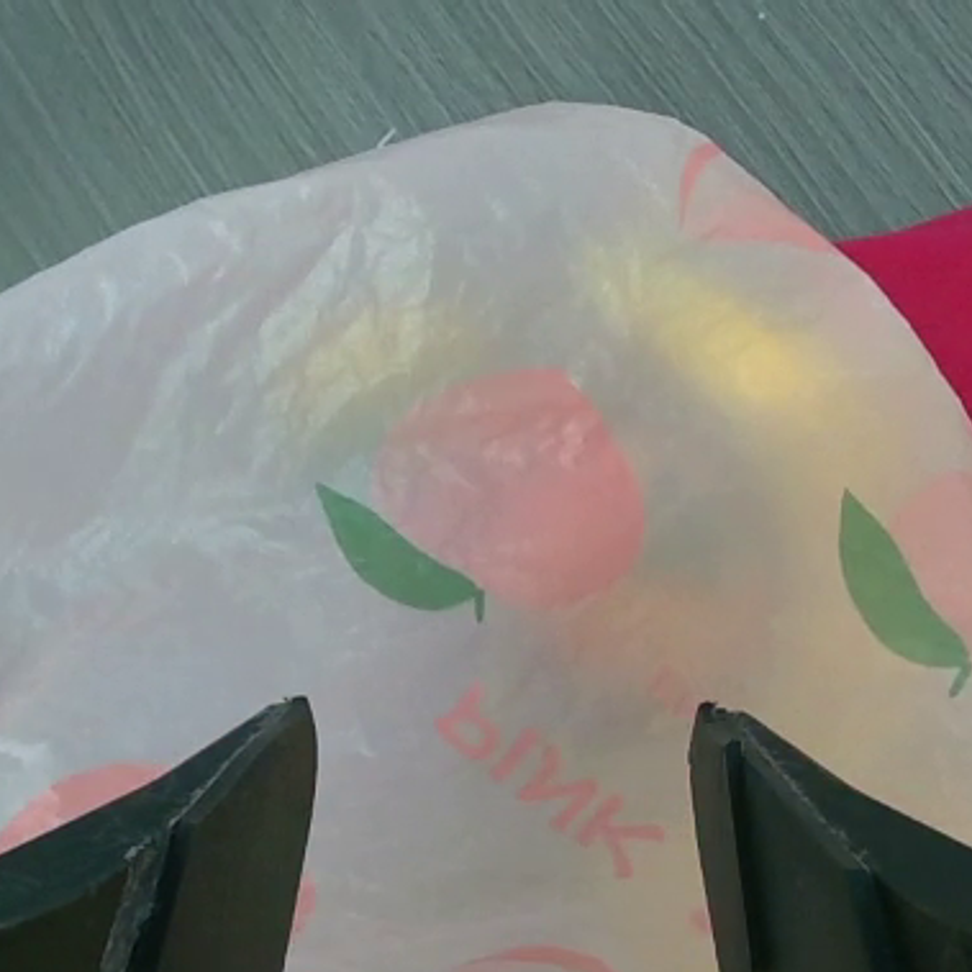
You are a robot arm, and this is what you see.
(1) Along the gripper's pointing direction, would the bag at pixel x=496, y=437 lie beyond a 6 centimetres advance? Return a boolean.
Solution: True
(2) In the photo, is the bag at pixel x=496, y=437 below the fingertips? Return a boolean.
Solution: False
